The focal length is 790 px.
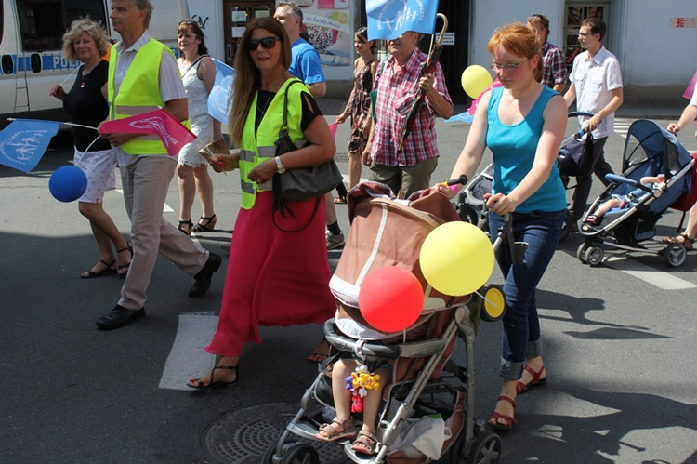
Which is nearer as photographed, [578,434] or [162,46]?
[578,434]

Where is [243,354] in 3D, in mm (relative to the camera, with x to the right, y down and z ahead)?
(-640, 751, 4820)

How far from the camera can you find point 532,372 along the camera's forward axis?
14.2 ft

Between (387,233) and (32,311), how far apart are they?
11.0ft

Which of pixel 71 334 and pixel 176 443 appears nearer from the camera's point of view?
pixel 176 443

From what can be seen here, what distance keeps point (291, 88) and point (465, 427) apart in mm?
1971

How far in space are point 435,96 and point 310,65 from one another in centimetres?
148

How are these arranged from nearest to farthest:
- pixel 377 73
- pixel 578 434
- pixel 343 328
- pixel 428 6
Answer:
pixel 343 328, pixel 578 434, pixel 428 6, pixel 377 73

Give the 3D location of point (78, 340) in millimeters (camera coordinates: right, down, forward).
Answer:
(-1723, 694, 5027)

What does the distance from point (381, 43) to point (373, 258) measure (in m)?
16.7

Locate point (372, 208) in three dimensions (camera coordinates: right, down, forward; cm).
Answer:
(10, -10, 336)

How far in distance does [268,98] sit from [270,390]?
1.60 m

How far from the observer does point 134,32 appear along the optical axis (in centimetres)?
511

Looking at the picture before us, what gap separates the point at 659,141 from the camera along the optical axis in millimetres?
6836

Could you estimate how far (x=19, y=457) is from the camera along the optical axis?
3643 millimetres

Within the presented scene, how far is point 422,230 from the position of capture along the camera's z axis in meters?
3.18

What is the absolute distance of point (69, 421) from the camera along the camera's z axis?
397 cm

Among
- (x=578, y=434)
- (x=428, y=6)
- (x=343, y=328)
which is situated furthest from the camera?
(x=428, y=6)

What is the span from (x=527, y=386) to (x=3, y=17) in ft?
33.7

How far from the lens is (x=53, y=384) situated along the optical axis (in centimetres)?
441

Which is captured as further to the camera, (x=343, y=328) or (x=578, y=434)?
(x=578, y=434)

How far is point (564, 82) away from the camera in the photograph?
7402 millimetres

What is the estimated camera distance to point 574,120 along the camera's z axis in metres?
17.1
